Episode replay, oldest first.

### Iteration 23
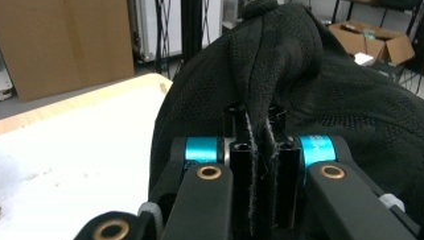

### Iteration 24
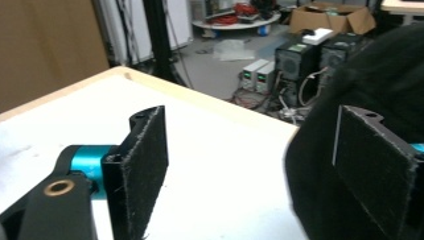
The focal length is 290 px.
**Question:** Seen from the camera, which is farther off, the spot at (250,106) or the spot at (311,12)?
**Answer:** the spot at (311,12)

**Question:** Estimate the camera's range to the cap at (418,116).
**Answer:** approximately 0.12 metres

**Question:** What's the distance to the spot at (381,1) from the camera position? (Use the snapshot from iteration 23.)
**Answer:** approximately 2.56 metres

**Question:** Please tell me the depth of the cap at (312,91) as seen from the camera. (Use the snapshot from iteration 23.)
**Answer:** approximately 0.13 metres

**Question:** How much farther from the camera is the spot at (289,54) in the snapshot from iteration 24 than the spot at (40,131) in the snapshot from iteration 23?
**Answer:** 1.03 metres

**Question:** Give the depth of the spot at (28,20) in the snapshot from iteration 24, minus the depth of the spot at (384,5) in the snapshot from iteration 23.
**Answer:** -0.89 metres

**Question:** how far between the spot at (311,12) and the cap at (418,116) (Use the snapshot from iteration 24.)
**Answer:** approximately 2.59 metres

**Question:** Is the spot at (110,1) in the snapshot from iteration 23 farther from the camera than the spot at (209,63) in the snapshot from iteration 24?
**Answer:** no

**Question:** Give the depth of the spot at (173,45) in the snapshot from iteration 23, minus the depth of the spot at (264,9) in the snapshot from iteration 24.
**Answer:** -1.19 metres

